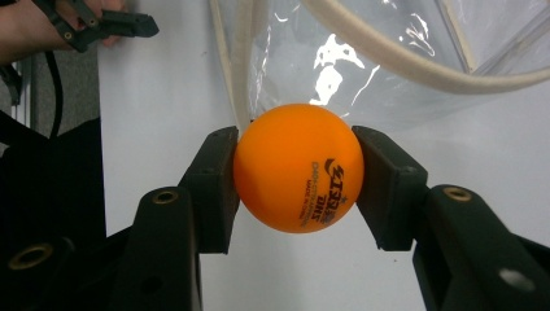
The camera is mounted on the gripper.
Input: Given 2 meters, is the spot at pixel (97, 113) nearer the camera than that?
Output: Yep
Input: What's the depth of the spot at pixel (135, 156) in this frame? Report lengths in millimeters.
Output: 311 millimeters
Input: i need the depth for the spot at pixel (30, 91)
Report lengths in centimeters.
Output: 114.5 centimeters
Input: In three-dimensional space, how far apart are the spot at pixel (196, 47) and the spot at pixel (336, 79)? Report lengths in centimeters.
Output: 16.5 centimeters
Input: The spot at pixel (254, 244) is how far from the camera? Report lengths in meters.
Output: 0.279 meters
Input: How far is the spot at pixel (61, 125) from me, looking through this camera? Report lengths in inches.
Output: 42.2 inches
